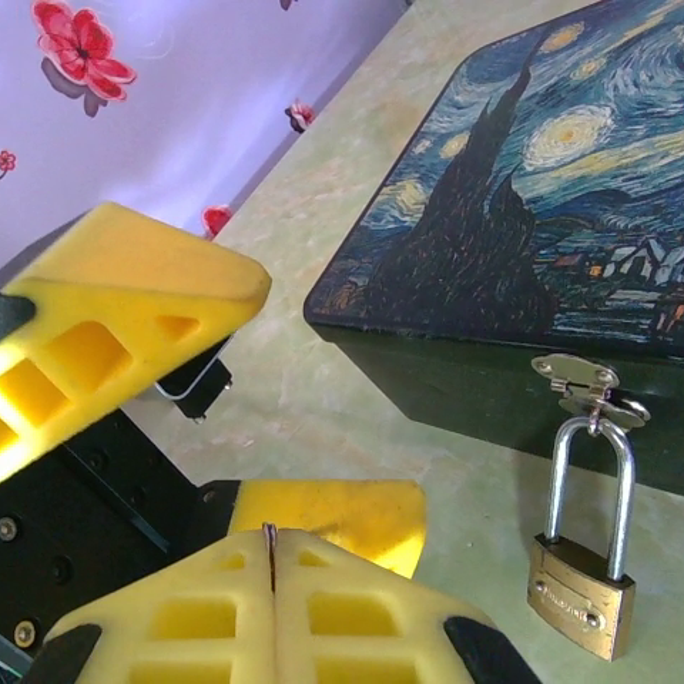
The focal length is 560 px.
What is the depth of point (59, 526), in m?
0.132
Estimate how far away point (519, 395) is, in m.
0.185
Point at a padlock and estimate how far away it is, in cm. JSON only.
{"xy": [579, 590], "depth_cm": 16.7}
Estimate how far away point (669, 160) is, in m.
0.161
